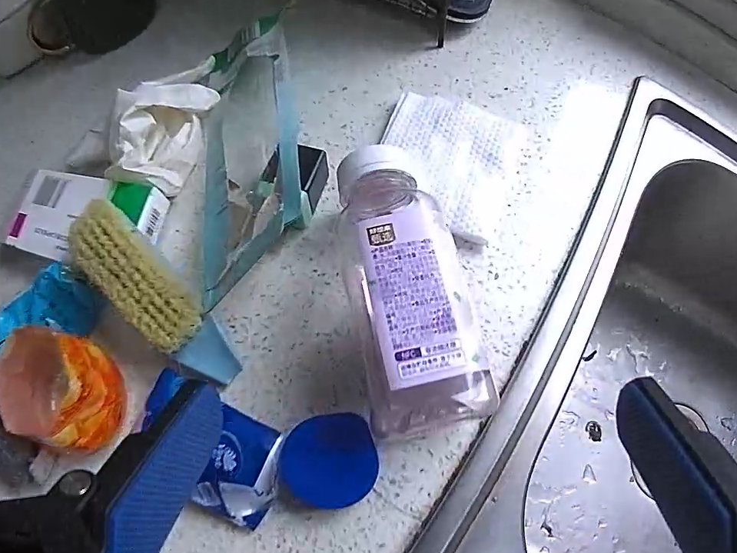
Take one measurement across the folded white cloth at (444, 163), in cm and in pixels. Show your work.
True size ≈ 8.2 cm
Endpoints: (382, 138), (510, 189)
Size in pixels = √((510 - 382)² + (189 - 138)²) = 138 px
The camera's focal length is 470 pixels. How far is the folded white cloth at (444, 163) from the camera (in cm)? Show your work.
Depth = focal length × true size / size in pixels = 470 × 8.2 / 138 = 27.9 cm
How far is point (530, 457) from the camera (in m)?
0.21
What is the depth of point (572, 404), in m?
0.41
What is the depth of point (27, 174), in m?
0.26
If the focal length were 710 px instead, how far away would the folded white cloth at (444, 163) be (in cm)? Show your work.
Depth = focal length × true size / size in pixels = 710 × 8.2 / 138 = 42.2 cm
